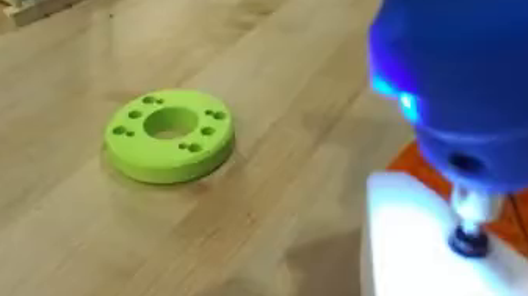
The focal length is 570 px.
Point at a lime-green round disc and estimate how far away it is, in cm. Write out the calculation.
Pixel: (169, 138)
Edges: (104, 137), (234, 137)
Size in pixels = 234 - 104 = 130 px
Physical size ~ 8.8 cm
Distance from the camera = focal length * physical size / size in pixels = 570 * 8.8 / 130 = 38.6 cm
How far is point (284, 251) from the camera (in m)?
0.35
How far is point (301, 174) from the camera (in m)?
0.41
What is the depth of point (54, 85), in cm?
47.2
